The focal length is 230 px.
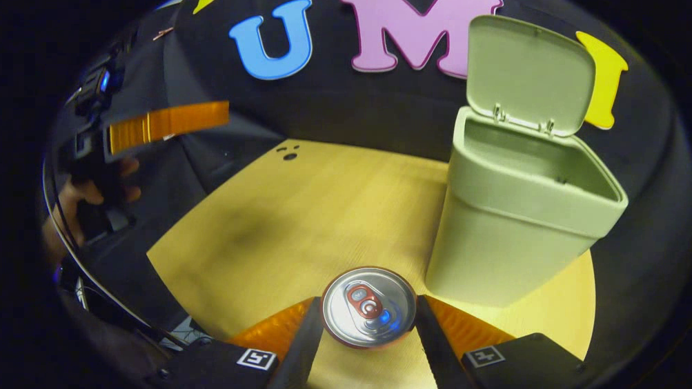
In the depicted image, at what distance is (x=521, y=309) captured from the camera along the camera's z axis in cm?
23.1

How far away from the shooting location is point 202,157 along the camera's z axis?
2.347ft

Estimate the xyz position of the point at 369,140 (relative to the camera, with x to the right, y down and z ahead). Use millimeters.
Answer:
(72, -196, 690)

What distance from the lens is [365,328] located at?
0.369ft

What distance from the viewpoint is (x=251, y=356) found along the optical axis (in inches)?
2.36

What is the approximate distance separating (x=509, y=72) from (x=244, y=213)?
0.654 meters

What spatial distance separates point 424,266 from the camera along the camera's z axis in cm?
35.9

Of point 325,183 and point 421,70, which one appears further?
point 325,183

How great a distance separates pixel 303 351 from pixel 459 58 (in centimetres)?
53.7

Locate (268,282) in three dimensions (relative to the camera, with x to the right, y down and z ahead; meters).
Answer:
(-0.152, 0.186, 0.377)

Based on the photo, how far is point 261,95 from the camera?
2.173ft

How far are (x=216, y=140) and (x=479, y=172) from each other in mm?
901

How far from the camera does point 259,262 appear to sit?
418mm

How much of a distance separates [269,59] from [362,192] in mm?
521

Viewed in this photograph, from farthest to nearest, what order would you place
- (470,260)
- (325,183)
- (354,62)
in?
(325,183)
(354,62)
(470,260)

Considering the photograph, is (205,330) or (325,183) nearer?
(205,330)

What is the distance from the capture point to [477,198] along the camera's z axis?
0.537 feet

